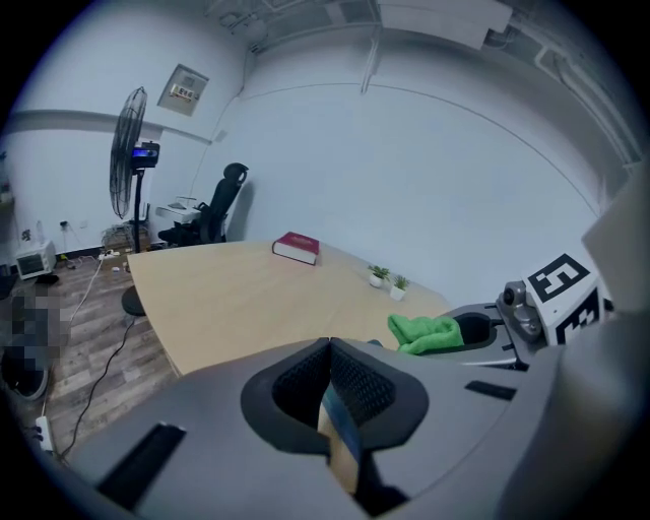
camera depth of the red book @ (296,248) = 57.1 centimeters
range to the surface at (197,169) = 143.5 centimeters
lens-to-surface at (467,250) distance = 86.0 centimeters
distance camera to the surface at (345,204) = 110.4 centimeters
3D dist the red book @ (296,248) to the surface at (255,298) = 29.8 centimeters
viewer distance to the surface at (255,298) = 30.2 centimeters
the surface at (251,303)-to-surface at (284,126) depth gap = 86.2 centimeters
